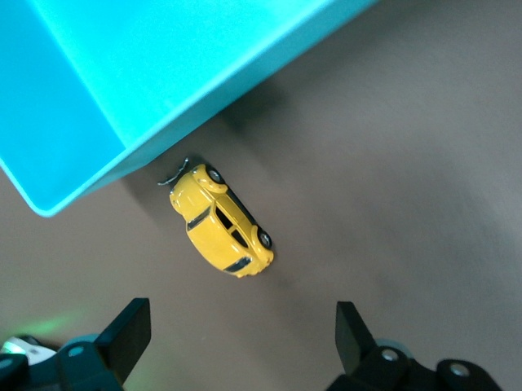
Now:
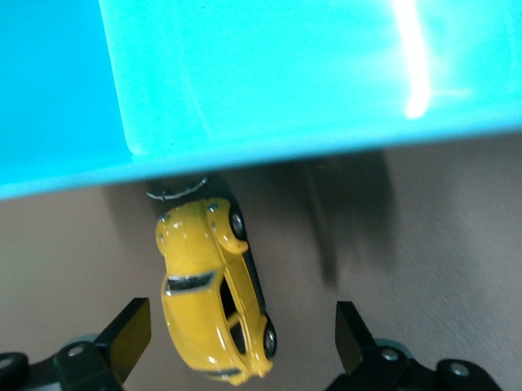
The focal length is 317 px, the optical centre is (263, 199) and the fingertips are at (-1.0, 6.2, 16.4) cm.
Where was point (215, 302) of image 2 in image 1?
[216, 221]
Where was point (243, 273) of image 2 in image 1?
[230, 203]
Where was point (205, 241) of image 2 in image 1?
[198, 191]
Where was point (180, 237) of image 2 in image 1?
[185, 198]
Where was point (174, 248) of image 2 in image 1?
[184, 205]
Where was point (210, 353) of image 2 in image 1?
[225, 252]
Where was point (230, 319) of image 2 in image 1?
[229, 229]
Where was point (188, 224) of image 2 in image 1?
[186, 187]
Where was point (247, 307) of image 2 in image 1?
[239, 221]
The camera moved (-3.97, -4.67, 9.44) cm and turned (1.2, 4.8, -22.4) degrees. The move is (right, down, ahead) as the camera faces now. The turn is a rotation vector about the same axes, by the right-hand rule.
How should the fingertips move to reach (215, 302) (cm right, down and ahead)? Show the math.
Same point in image 1: (216, 221)
Lens distortion: small
With the camera's turn undone = (216, 221) rotated by (-1.2, -4.8, 22.4) degrees = (183, 203)
Shift in y = 203 − 302 = -99 px
Pixels from centre = 203 − 199 = 4 px
Depth = (focal length × move down − pixels from centre × move ahead) / shift = (317 × (-4.67) − 4 × 9.44) / (-99) = (-1480.39 − 37.76) / (-99) = -1518.15 / (-99) = 15.3 cm
Right of the camera = (x − centre x) × depth / focal length = (215 − 263) × 15.3 / 317 = -2.3 cm
Down from the camera = (y − centre y) × depth / focal length = (302 − 199) × 15.3 / 317 = 5.0 cm
From the fingertips = (right, down, depth) − fingertips = (-2.3, 5.0, 15.3) − (-1.0, 6.2, 16.4) = (-1.3, -1.2, -1.1) cm
Between the fingers? maybe
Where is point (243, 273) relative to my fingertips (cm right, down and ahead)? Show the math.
Same point in image 1: (230, 203)
Lens distortion: small
With the camera's turn undone = (230, 203) rotated by (-1.2, -4.8, 22.4) degrees = (203, 191)
Shift in y = 191 − 273 = -82 px
Pixels from centre = 191 − 199 = -8 px
Depth = (focal length × move down − pixels from centre × move ahead) / shift = (317 × (-4.67) − (-8) × 9.44) / (-82) = (-1480.39 − (-75.52)) / (-82) = -1404.87 / (-82) = 17.1 cm
Right of the camera = (x − centre x) × depth / focal length = (243 − 263) × 17.1 / 317 = -1.1 cm
Down from the camera = (y − centre y) × depth / focal length = (273 − 199) × 17.1 / 317 = 4.0 cm
From the fingertips = (right, down, depth) − fingertips = (-1.1, 4.0, 17.1) − (-1.0, 6.2, 16.4) = (-0.1, -2.2, 0.7) cm
Between the fingers? no
